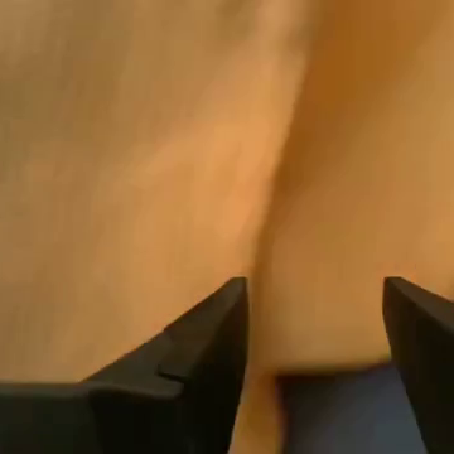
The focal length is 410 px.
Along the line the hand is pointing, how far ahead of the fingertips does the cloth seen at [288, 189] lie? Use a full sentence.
Along the tool axis, the cloth seen at [288, 189] sits beyond the tool tip by 2.4 in.
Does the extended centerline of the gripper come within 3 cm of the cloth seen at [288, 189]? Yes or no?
Yes.
